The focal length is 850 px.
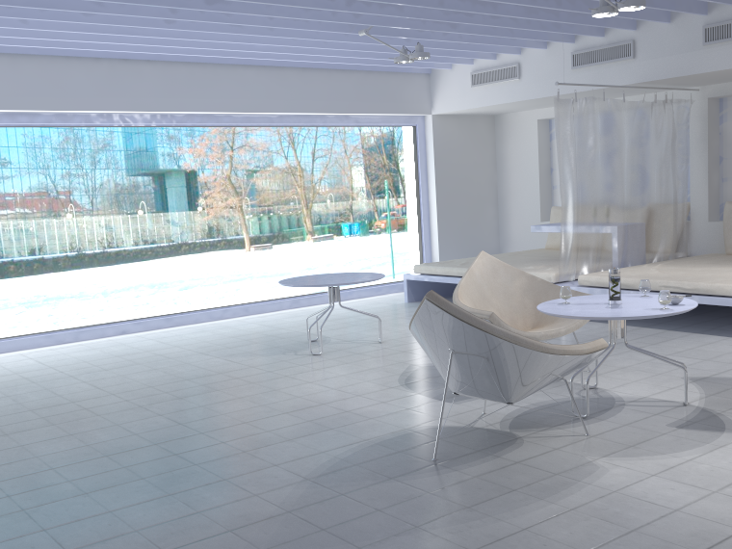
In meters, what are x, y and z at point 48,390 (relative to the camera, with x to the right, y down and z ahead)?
(-2.10, 0.77, 5.77)

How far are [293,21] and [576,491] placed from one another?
4.63m

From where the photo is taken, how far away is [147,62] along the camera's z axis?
7.88 m

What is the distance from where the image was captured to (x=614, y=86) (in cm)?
739

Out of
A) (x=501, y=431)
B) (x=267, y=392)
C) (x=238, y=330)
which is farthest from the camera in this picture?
(x=238, y=330)

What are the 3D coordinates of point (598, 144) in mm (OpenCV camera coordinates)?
(1986, -1106, 7246)

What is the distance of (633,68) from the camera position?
24.8 feet

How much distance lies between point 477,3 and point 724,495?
4.37m

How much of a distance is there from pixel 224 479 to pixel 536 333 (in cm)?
216

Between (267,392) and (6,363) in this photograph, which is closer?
(267,392)

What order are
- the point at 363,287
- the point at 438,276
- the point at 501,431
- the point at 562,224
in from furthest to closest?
the point at 363,287 > the point at 438,276 > the point at 562,224 > the point at 501,431

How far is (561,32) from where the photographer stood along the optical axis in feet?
24.4

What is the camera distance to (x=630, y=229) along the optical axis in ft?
25.3

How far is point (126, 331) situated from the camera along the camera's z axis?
8.00m

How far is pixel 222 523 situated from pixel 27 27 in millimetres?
4451

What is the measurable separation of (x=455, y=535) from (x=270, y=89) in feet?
21.1

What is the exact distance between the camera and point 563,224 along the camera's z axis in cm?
720

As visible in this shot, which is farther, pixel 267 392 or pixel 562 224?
pixel 562 224

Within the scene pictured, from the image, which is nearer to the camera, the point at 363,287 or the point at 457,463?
the point at 457,463

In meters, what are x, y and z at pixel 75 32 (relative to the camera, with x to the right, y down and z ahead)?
(-2.12, -1.77, 6.45)

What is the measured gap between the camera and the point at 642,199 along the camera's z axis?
770cm

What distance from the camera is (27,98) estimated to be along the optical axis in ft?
23.9

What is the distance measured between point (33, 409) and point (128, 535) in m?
2.38
